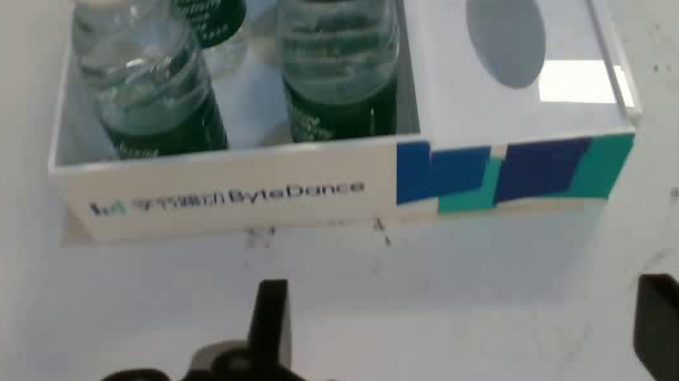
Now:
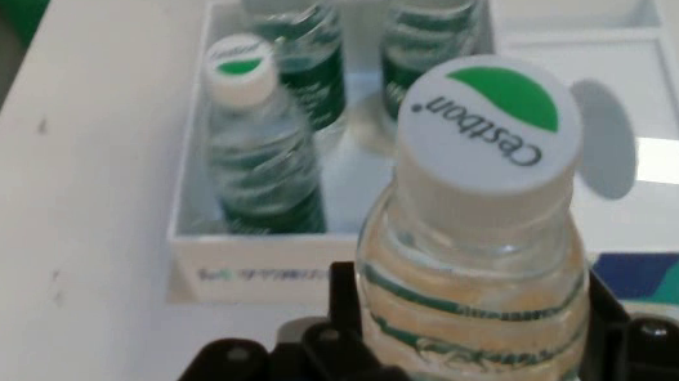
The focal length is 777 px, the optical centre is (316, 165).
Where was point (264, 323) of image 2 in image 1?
[173, 260]
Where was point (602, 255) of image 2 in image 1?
[509, 147]
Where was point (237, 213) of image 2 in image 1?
[120, 134]
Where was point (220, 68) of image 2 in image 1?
out of view
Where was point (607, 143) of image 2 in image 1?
[515, 31]
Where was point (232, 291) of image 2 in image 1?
[132, 224]
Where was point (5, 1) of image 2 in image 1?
out of view
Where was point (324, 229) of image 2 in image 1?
[225, 149]
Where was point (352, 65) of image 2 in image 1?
out of view
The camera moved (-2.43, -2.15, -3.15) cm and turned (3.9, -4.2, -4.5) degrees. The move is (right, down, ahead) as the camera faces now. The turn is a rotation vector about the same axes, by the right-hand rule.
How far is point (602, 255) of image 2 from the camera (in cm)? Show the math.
In image 1: (509, 147)
Lens distortion: small
With the camera's turn undone = (509, 147) rotated by (-3.9, 4.2, 4.5) degrees = (570, 218)
Parallax in y = 218 - 255 = -37 px
Pixels from centre = 218 - 165 = 53 px
Depth = (focal length × move down - pixels from centre × move ahead) / parallax = (777 × (-2.15) - 53 × (-3.15)) / (-37) = (-1670.55 - (-166.95)) / (-37) = -1503.6 / (-37) = 40.6 cm
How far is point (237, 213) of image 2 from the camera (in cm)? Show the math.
In image 1: (120, 134)
Lens distortion: small
With the camera's turn undone = (120, 134) rotated by (-3.9, 4.2, 4.5) degrees = (181, 174)
Parallax in x = 181 - 237 = -56 px
Pixels from centre = 181 - 316 = -135 px
Depth = (focal length × move right - pixels from centre × move ahead) / parallax = (777 × (-2.43) - (-135) × (-3.15)) / (-56) = (-1888.11 - 425.25) / (-56) = -2313.36 / (-56) = 41.3 cm
